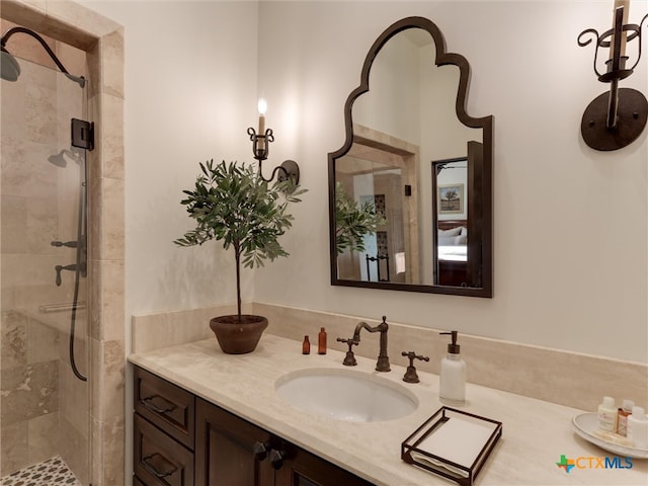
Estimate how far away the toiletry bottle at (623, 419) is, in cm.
81.0
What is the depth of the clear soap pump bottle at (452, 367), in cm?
101.5
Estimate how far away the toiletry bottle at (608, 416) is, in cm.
83.0
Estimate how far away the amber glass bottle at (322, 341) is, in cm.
145.8
